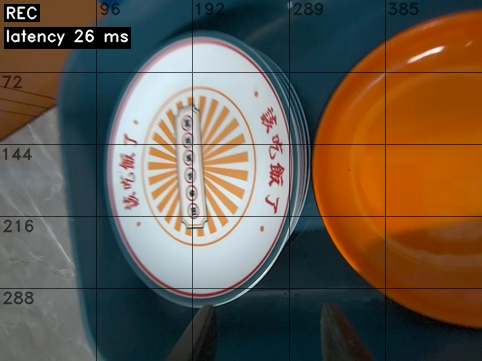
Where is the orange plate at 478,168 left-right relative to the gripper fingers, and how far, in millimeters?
My estimate is 118 mm to the right.
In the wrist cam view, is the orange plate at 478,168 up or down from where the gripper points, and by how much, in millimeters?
Estimate: 22 mm up.
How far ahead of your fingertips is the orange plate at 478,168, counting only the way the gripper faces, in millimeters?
66 mm along the approach axis.
